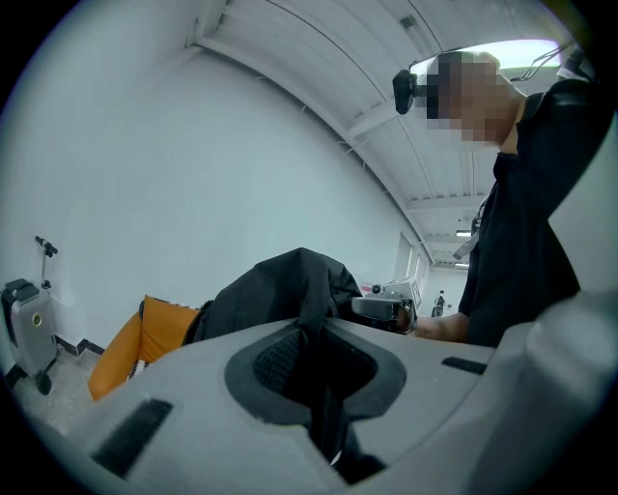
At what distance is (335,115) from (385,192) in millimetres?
1498

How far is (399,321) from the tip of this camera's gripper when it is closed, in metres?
0.20

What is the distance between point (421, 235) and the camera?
3.12 metres

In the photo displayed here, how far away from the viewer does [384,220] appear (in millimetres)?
2219

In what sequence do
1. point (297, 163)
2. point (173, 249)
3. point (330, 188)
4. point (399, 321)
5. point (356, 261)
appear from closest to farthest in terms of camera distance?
point (399, 321) → point (173, 249) → point (297, 163) → point (330, 188) → point (356, 261)

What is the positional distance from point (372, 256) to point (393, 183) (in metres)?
1.23

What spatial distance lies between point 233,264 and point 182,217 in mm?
464

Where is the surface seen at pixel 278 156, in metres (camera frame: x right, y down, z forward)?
(-0.259, -0.780, 1.124)

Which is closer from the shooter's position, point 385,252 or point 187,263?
point 187,263

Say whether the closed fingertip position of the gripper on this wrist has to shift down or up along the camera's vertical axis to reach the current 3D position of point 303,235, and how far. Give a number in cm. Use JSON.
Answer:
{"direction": "up", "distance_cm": 15.6}

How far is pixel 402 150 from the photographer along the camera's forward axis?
57.39 inches

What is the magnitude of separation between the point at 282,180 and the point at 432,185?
2.26 m

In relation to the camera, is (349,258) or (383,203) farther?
(383,203)

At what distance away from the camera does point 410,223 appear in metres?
2.97

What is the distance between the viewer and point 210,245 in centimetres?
85.8

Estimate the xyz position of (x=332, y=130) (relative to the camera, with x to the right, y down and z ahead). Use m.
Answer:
(0.288, -1.413, 1.477)

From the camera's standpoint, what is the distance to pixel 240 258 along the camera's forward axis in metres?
0.98

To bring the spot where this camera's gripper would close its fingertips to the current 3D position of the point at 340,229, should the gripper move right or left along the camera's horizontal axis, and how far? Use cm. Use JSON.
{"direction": "right", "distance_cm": 34.1}

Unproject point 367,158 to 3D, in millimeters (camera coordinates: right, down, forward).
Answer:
(739, -1121, 1604)

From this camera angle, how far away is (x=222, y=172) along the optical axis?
0.89 meters

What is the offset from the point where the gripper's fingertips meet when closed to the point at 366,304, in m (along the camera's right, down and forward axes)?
(0.076, 0.030, 0.087)

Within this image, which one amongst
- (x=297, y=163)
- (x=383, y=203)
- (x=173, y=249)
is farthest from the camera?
(x=383, y=203)

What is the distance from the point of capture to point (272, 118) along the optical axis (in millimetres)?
1060

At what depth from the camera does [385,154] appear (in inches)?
63.68

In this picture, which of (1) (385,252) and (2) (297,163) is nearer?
(2) (297,163)

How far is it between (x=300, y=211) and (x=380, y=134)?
1.37m

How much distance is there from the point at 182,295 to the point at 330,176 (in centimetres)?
167.2
